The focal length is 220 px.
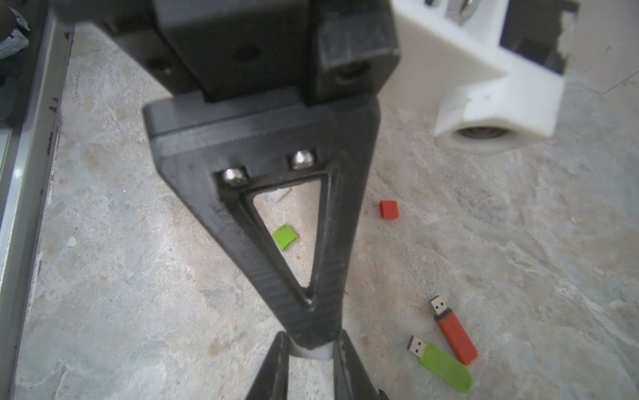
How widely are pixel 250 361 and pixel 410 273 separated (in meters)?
0.161

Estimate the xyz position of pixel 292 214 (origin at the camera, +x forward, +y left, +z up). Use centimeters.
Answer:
(22.6, 1.8, -0.3)

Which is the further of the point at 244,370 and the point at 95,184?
the point at 95,184

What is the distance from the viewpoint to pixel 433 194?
0.253 metres

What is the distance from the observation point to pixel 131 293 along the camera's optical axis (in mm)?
187

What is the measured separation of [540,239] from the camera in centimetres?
24.8

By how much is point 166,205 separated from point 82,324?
0.343 feet

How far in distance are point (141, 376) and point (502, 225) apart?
1.194 ft

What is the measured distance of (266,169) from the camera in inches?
2.31

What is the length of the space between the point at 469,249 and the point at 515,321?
2.81 inches

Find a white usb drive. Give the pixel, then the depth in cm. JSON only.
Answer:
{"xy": [313, 352], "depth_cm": 8.8}

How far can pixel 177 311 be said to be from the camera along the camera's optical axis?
0.187 metres

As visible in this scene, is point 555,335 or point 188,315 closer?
point 188,315

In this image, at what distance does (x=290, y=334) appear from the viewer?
84 mm

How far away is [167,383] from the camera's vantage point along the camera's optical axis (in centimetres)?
17.0

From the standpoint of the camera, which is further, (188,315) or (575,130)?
(575,130)

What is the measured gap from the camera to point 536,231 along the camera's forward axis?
25.1cm

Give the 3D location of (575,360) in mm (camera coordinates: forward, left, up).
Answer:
(210, -250, -129)
